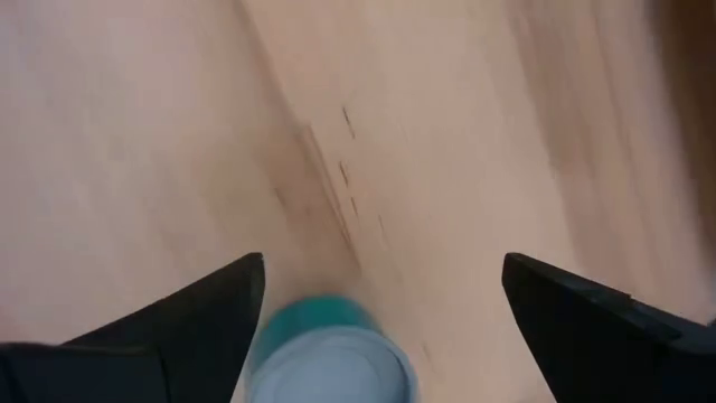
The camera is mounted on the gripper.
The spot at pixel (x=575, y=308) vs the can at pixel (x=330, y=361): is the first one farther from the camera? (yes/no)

No

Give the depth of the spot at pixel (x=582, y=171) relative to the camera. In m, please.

~0.182 m

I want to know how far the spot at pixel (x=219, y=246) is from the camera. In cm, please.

~14.1 cm

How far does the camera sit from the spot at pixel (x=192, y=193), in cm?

~13.7 cm

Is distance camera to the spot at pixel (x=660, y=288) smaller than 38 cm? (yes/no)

Yes

